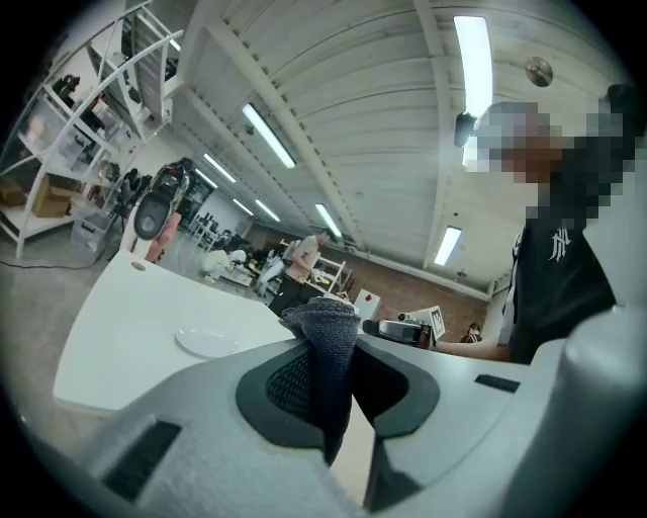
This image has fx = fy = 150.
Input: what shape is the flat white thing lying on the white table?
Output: round, like a disc
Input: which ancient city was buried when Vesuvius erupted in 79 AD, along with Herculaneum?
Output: Pompeii was buried in that eruption.
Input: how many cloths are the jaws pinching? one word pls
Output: one
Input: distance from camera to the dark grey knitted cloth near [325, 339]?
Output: The depth is 9 cm.
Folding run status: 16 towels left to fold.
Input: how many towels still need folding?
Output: There are 16 towels left to fold.
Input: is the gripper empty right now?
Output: no, it's not
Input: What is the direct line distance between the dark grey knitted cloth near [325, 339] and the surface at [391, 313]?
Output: It comes to 445 cm.
